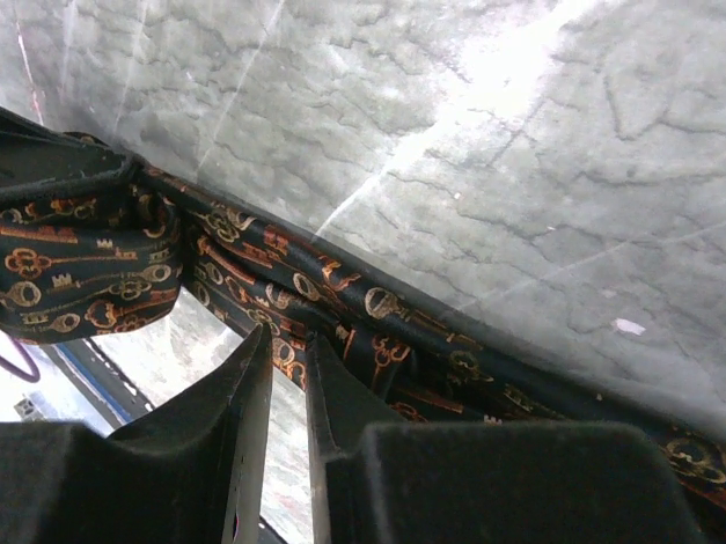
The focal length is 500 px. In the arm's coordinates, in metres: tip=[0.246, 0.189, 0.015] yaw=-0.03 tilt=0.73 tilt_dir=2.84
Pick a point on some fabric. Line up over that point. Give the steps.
Fabric: pixel (79, 265)
Spot straight below the gripper: (307, 323)
Offset right in the image: about -0.056 m
Offset up in the image: about 0.018 m
Image right, in the arm's axes = (cos(yaw), sin(yaw)) = (cos(-0.03), sin(-0.03)) = (1.000, -0.030)
Image up, in the arm's axes = (-sin(yaw), cos(yaw)) = (0.030, 1.000)
Move = offset right * image right + offset up * image up = -0.056 * (1.000, -0.030) + 0.018 * (0.030, 1.000) = (-0.055, 0.020) m
Target = tip + move = (0.246, 0.189) + (-0.055, 0.020) = (0.191, 0.209) m
Distance to move = sqrt((-0.055)^2 + 0.020^2) = 0.059 m
Lined up before the move (within 0.02 m)? 0.059 >= 0.02, so no
